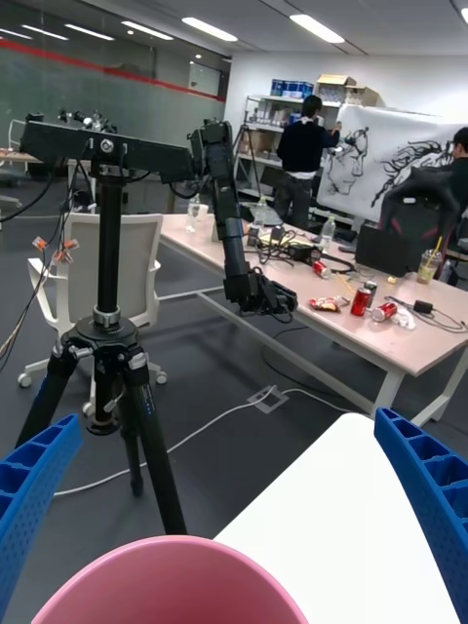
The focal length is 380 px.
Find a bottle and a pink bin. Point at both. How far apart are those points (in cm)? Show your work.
Bottle: at (329, 228), depth: about 220.7 cm
Pink bin: at (153, 579), depth: about 24.8 cm
Offset across the image: about 90.5 cm
Depth offset = 220.7 - 24.8 = 195.9 cm
Straight-line distance = sqrt(offset across the image^2 + depth offset^2) = sqrt(90.5^2 + 195.9^2) = 215.8 cm
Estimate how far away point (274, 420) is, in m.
1.944
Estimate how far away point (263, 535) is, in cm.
49.8
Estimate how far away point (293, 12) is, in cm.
499.8
